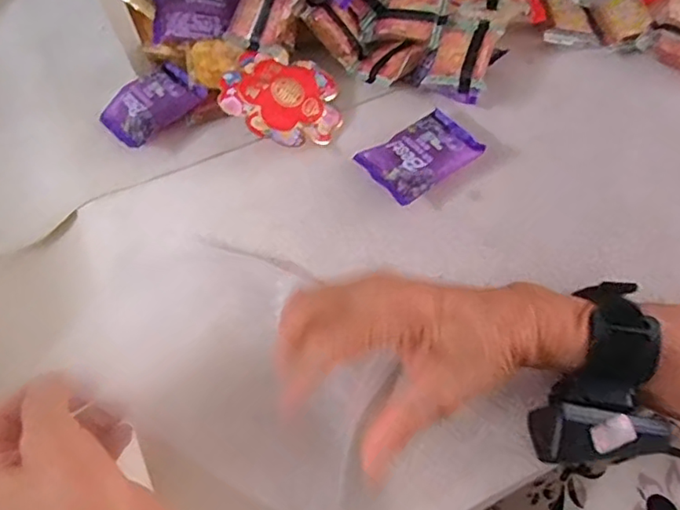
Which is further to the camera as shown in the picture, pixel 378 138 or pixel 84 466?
pixel 378 138

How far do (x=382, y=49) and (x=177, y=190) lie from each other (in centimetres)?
20.4

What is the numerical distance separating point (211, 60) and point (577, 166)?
0.957ft

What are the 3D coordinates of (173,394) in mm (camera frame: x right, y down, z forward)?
(-95, 80, 340)

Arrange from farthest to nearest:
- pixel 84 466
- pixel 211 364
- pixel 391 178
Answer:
pixel 391 178 → pixel 211 364 → pixel 84 466

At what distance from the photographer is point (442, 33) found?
48.3 centimetres

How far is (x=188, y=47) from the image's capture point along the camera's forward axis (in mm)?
469

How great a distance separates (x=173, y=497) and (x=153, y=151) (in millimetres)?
263

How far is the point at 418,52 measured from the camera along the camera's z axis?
19.29 inches

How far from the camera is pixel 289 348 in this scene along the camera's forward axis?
1.000ft

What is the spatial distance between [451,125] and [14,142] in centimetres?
35.7

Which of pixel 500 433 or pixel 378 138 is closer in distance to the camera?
pixel 500 433

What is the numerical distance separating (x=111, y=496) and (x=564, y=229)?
13.06 inches

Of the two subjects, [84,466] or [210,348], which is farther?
[210,348]

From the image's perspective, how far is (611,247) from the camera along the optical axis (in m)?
0.41

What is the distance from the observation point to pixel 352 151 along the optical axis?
0.47 m

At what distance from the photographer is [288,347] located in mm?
305

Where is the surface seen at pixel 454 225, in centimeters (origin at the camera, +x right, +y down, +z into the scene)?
(8.3, -2.1, 43.0)

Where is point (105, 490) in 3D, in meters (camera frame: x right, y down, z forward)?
(-0.107, 0.108, 0.270)

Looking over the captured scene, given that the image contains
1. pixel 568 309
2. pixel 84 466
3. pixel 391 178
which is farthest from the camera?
pixel 391 178

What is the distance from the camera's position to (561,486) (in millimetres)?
389

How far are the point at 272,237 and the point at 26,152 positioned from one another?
0.23 meters

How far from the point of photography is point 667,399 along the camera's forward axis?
33.0 cm
